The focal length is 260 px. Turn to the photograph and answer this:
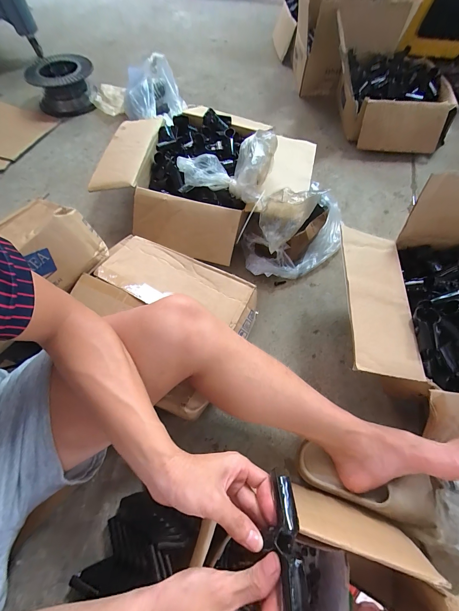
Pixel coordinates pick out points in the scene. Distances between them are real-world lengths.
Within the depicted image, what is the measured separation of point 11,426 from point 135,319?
0.730 ft

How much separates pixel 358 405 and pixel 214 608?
0.431m

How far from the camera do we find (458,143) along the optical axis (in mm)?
861

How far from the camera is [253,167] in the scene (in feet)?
1.925

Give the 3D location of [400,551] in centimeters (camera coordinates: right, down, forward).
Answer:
(23.6, 34.0, 36.4)

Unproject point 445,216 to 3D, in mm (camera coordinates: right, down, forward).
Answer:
(438, -180, 536)

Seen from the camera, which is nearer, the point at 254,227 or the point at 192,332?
the point at 192,332

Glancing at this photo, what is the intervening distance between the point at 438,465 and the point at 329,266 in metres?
0.458

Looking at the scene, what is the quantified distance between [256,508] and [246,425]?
0.249 m

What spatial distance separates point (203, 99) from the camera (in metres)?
1.073

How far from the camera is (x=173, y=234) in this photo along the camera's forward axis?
65.5cm

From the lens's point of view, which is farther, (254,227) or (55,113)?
(55,113)

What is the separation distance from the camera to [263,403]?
0.418m

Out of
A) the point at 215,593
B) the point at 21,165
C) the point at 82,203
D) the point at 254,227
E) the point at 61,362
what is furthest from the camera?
the point at 21,165

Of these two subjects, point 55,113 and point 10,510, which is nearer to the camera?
point 10,510

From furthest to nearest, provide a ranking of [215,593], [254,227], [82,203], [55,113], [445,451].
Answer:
[55,113] > [82,203] > [254,227] > [445,451] > [215,593]

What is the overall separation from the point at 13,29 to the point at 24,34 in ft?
0.129

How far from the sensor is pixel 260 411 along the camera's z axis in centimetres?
42.4

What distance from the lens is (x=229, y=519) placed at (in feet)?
0.867

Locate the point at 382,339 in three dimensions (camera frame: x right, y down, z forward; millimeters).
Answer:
(266, 60, 459)

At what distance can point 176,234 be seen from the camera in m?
0.654

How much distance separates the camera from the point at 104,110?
3.616 ft

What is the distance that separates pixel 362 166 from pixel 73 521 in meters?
1.182
